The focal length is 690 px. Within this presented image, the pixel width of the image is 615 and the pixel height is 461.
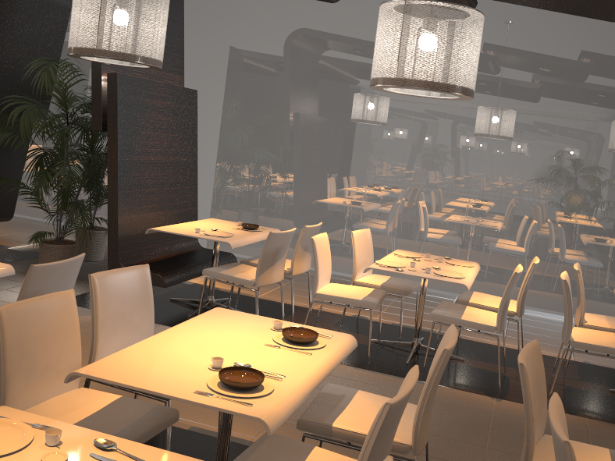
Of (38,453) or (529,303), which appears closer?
(38,453)

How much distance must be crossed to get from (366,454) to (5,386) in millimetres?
1388

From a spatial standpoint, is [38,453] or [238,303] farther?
[238,303]

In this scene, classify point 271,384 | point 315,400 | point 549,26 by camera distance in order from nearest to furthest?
point 271,384, point 315,400, point 549,26

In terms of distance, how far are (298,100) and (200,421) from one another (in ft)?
16.6

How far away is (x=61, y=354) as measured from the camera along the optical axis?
9.69 feet

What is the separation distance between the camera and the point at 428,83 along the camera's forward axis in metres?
3.76

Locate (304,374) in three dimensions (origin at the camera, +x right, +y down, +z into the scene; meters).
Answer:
(-0.01, 0.56, 2.76)

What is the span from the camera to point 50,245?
21.6 feet

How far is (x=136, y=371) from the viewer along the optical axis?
2.59 m

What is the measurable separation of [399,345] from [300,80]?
3.77m

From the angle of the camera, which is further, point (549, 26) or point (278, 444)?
point (549, 26)

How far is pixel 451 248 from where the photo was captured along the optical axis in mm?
7851

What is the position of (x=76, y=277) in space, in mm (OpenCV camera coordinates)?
(-1251, 249, 3824)

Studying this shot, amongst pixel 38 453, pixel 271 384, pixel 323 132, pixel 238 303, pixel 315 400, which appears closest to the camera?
pixel 38 453

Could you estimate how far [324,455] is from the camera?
2680mm

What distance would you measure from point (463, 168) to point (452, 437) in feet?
13.6

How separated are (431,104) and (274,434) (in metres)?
5.67

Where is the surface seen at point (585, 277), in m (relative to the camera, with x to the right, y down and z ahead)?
(3.01, 0.51, 7.43)

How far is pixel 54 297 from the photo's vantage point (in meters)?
2.95

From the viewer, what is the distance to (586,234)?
738 cm

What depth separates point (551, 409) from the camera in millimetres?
2282

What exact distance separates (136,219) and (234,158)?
9.11ft
